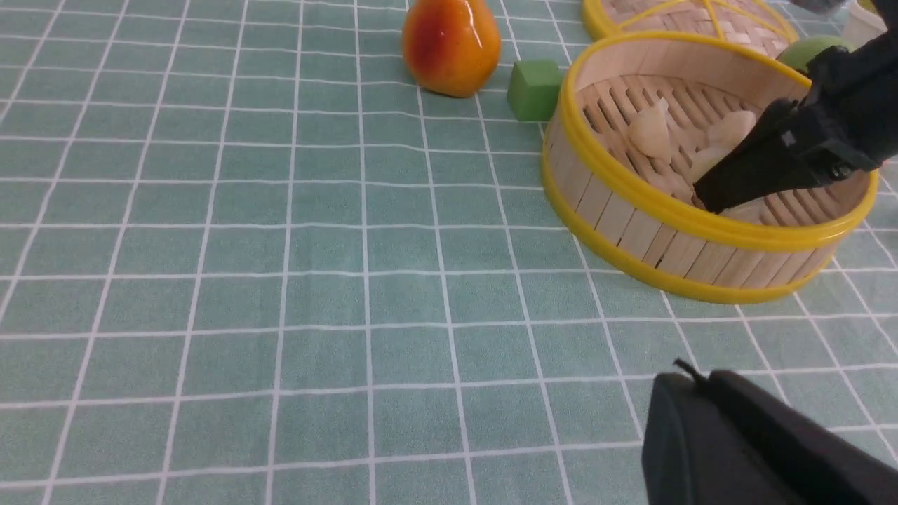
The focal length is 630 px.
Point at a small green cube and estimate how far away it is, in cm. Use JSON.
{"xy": [534, 86], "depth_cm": 49.0}
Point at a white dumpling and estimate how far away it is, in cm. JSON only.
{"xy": [649, 139], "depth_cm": 45.2}
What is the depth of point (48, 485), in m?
0.285
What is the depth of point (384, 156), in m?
0.461
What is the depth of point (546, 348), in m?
0.369
